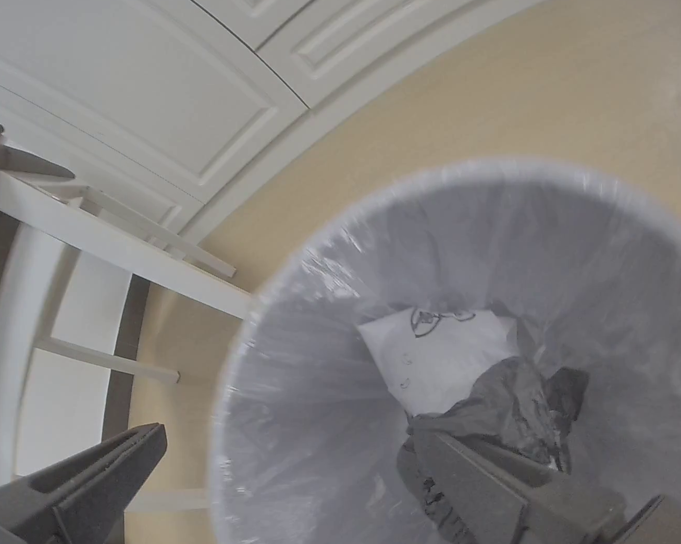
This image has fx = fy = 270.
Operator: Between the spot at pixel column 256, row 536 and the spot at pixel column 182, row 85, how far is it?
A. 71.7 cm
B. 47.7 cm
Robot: A.
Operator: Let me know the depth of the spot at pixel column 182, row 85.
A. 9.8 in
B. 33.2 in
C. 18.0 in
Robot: C.
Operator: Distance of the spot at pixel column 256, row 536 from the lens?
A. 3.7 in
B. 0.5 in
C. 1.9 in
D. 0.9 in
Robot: A.
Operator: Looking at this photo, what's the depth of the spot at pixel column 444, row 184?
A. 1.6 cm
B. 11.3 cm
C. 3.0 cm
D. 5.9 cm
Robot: B.
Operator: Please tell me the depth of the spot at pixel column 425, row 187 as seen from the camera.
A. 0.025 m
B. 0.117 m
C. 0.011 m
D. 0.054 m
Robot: B.
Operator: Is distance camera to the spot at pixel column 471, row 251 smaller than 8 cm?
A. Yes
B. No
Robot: B.
